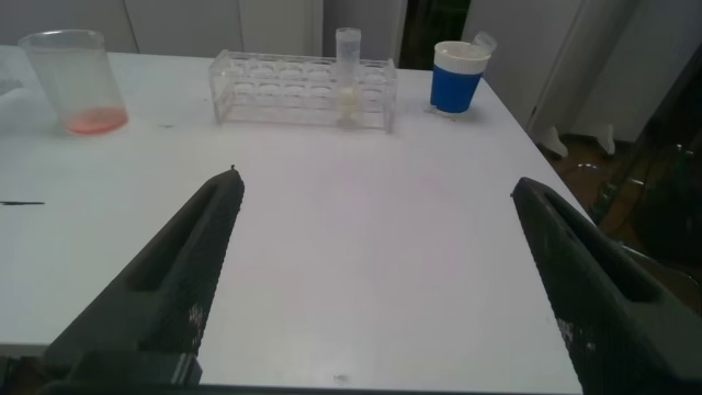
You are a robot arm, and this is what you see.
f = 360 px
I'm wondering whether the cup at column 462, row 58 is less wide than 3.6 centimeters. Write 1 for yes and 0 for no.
0
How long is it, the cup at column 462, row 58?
From one end to the other, the cup at column 462, row 58 is roughly 10.0 centimeters.
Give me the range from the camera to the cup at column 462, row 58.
Seen from the camera, the cup at column 462, row 58 lies at a depth of 47.5 centimeters.
